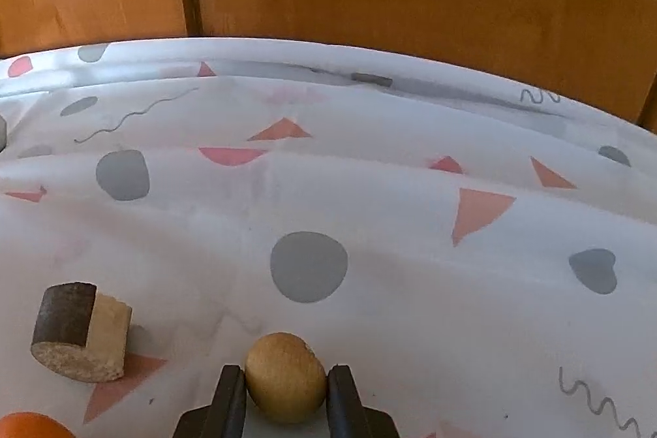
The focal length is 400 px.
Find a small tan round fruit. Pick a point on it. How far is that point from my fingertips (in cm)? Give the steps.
Where the fingertips would meet: pixel (288, 380), depth ≈ 12.9 cm
Small tan round fruit: pixel (284, 373), depth ≈ 11.0 cm
Ahead = object depth - fingertip depth = 11.0 - 12.9 = -1.9 cm
Right of the fingertips ≈ -0.1 cm
Down from the fingertips ≈ -0.8 cm
Straight-line distance = sqrt(ahead^2 + right^2 + down^2) = sqrt((-1.9)^2 + (-0.1)^2 + (-0.8)^2) = 2.1 cm
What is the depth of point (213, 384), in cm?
12.9
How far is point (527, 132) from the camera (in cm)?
21.8
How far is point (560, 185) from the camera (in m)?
0.19
